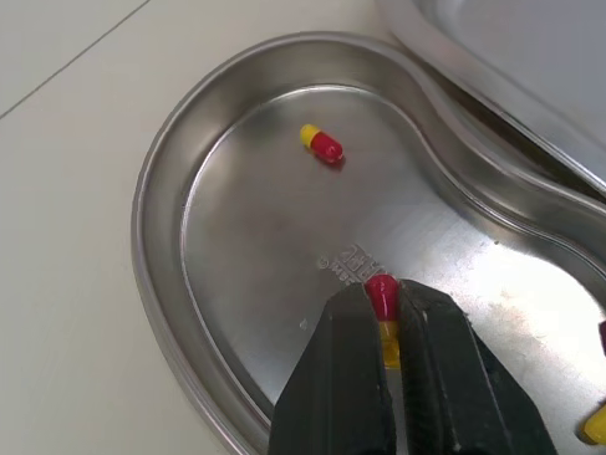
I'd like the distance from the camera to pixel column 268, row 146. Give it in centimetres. I'd say 18.0 cm.
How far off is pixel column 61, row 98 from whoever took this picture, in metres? Close to 0.223 m.
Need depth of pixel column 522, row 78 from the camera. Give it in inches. About 6.6 in.
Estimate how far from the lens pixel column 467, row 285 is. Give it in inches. Approximately 5.8 in.
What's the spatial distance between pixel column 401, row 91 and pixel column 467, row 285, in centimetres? Close to 6.8 cm.
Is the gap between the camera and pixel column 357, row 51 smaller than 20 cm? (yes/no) yes
